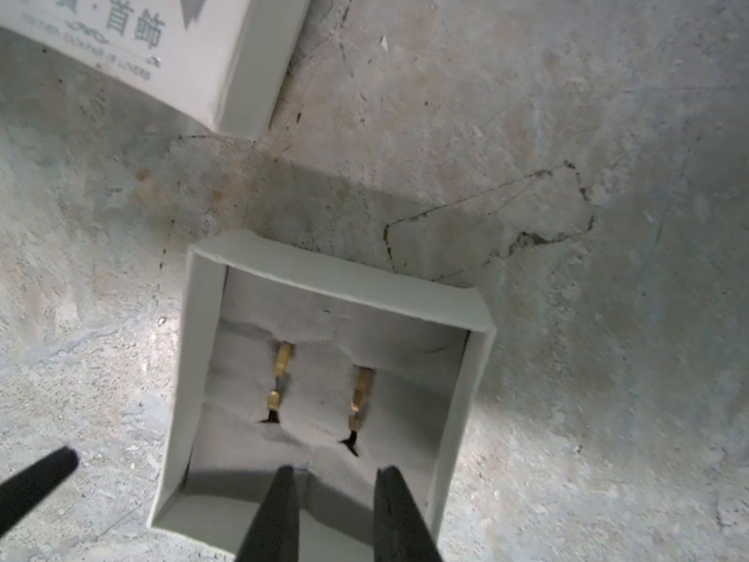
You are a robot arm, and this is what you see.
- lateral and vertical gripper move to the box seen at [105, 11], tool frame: 52mm left and 84mm up
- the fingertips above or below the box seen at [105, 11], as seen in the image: below
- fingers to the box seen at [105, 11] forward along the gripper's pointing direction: 49mm
